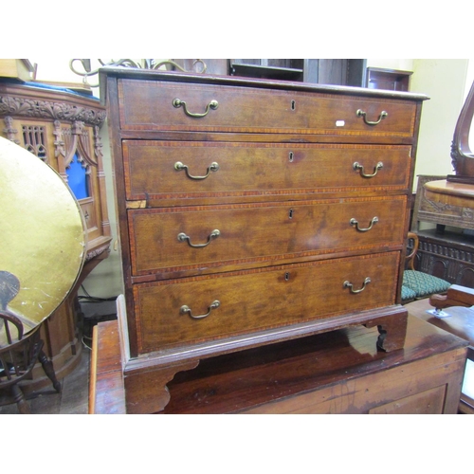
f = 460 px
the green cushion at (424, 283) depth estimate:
8.9 feet
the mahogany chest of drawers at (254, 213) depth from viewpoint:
4.4 feet
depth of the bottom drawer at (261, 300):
4.6 feet
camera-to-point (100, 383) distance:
4.8 feet
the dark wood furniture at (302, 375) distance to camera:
4.8 feet
